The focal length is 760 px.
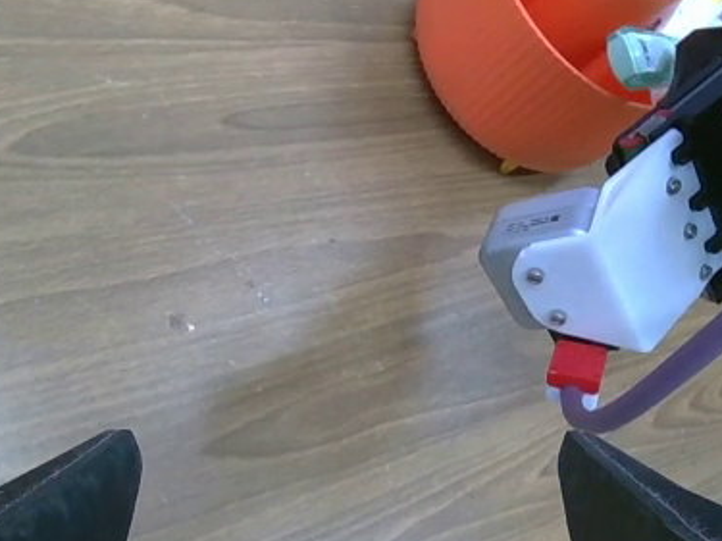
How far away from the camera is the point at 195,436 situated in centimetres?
31.6

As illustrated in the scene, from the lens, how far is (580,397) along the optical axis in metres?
0.253

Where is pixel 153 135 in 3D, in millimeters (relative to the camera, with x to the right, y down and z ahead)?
(-95, -61, 354)

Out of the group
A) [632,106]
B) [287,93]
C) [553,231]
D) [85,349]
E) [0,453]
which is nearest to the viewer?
[553,231]

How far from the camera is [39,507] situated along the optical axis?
106 mm

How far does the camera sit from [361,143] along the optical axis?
1.324 ft

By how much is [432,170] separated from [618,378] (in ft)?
0.529

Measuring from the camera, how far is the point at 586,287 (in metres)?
0.245

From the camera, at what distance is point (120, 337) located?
31.6 centimetres

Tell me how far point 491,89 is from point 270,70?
0.365ft

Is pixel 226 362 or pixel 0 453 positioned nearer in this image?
pixel 0 453

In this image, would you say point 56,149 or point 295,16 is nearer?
point 56,149

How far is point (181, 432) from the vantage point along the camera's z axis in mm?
314

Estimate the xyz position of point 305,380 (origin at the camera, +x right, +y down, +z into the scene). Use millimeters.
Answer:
(-26, 51, 346)

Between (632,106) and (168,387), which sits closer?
(168,387)

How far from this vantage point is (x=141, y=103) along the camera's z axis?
0.356 meters

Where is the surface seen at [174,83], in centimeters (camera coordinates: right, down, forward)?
(-8.8, -8.7, 36.7)

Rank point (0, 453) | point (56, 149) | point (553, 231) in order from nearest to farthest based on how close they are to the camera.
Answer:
point (553, 231) → point (0, 453) → point (56, 149)

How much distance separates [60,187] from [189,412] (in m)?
0.110

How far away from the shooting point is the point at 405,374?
0.369 meters

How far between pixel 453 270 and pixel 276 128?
11.6 centimetres

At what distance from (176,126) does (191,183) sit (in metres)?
0.029

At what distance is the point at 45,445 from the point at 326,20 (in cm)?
26.1
